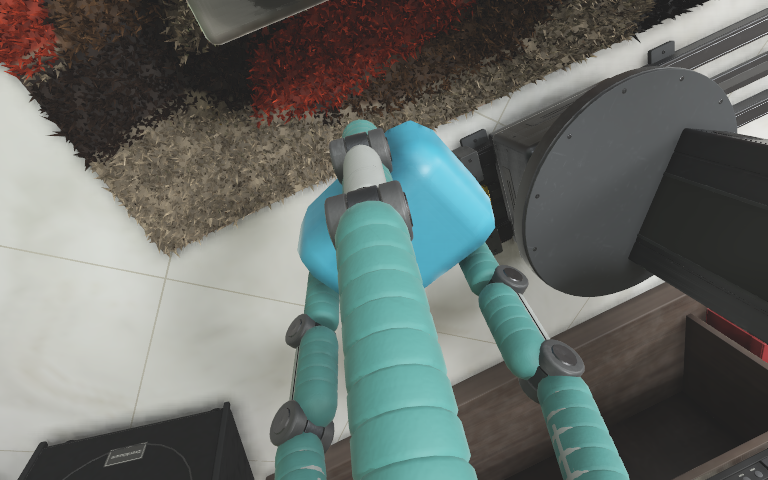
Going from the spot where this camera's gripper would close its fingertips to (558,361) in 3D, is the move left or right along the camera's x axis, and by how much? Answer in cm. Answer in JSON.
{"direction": "right", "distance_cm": 5.5}

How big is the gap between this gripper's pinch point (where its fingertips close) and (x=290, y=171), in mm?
634

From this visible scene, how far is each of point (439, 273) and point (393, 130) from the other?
0.065 metres

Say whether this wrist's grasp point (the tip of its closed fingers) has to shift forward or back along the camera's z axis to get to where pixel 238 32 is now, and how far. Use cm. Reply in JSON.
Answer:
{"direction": "forward", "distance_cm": 9.6}

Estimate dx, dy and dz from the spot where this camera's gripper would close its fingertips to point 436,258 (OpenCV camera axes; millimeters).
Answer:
(21, 10, -14)

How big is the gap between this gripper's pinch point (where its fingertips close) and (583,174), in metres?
0.592

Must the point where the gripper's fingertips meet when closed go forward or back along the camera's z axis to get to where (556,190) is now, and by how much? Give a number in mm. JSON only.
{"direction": "forward", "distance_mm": 475}

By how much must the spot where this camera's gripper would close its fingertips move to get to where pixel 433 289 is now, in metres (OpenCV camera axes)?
(0.128, 0.132, 0.828)

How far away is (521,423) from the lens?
1.237m

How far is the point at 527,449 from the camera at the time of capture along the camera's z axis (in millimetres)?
1314

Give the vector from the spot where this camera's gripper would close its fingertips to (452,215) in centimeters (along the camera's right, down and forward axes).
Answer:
(2.6, -0.7, -2.5)

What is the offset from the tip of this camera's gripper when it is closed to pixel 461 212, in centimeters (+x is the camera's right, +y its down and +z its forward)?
(3.0, -0.9, -2.4)

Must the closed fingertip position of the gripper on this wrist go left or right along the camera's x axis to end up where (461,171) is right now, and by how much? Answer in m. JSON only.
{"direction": "right", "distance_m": 0.030}

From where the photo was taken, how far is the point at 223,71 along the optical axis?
2.189ft

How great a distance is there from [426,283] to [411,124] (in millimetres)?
70

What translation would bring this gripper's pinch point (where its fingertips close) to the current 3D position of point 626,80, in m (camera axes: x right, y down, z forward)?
(0.374, -0.244, 0.417)

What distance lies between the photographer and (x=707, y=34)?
2.838 feet

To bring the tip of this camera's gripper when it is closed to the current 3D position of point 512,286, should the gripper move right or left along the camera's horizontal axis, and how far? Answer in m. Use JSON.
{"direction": "right", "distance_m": 0.051}

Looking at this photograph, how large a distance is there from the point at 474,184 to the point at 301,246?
7.8cm

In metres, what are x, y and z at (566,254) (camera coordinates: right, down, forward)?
(0.343, 0.027, 0.722)
